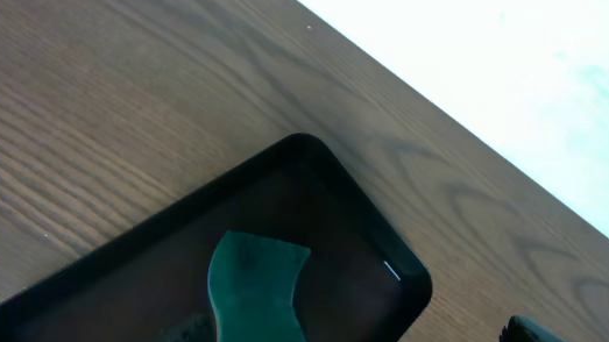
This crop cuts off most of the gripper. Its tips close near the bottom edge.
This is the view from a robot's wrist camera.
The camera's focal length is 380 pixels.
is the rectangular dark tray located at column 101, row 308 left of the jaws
yes
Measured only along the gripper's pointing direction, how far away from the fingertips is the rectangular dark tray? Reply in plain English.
Measured along the approach axis, the fingertips are short of the rectangular dark tray by 0.126 m.
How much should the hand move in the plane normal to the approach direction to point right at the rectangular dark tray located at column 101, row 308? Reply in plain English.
Aligning the claw with the rectangular dark tray located at column 101, row 308 in the gripper's frame takes 0.176 m to the left and 0.107 m down.
